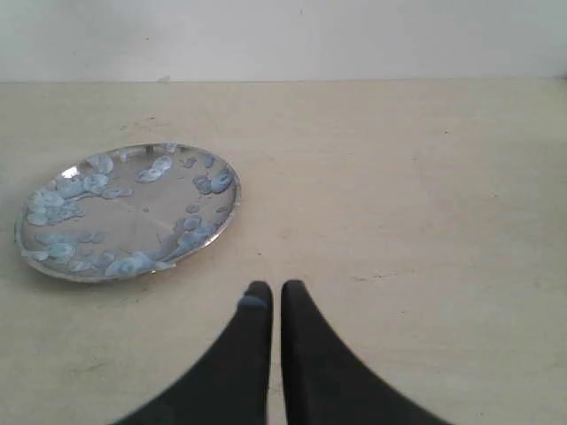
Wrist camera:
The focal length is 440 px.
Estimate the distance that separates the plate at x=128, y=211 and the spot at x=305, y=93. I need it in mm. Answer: About 331 millimetres
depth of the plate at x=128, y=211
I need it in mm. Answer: About 424 millimetres
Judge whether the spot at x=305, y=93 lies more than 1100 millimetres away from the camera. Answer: Nope
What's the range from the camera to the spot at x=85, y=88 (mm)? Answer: About 683 millimetres
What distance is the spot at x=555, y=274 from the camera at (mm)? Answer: About 346 millimetres
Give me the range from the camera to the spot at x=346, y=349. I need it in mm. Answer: About 83 millimetres
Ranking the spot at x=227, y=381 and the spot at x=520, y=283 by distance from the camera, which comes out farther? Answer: The spot at x=520, y=283
